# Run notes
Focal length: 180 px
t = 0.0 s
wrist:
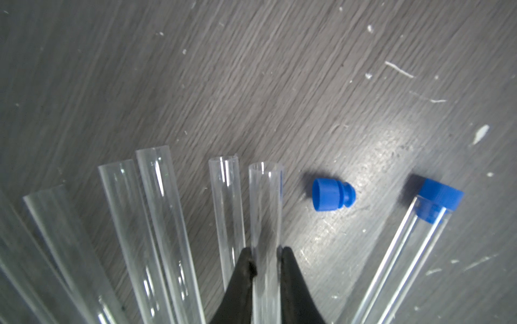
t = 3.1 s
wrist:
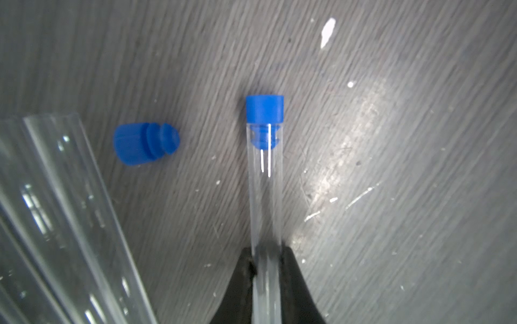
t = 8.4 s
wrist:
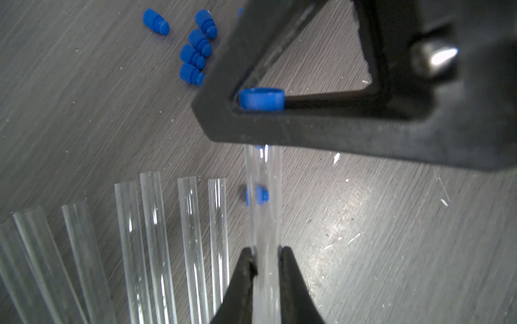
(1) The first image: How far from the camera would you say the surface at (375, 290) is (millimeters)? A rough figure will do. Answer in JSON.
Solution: {"answer_mm": 113}
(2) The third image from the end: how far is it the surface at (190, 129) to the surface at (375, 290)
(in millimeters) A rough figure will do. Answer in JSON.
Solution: {"answer_mm": 144}
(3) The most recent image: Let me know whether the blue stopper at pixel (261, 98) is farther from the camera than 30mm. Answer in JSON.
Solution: {"answer": true}
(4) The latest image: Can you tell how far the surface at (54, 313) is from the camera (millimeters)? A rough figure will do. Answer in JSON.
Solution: {"answer_mm": 155}
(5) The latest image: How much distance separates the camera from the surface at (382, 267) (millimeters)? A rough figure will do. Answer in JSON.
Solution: {"answer_mm": 172}
